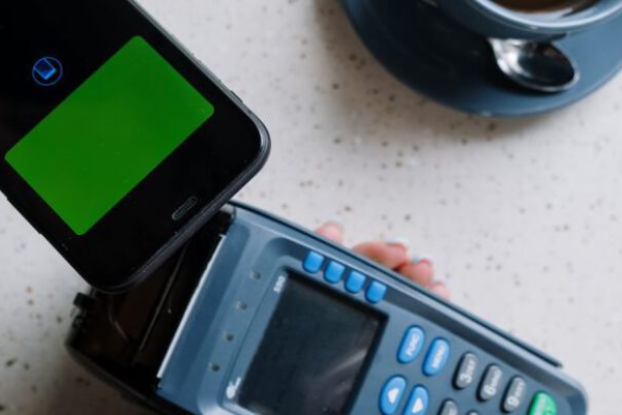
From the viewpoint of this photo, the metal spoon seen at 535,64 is 69.8 centimetres away.
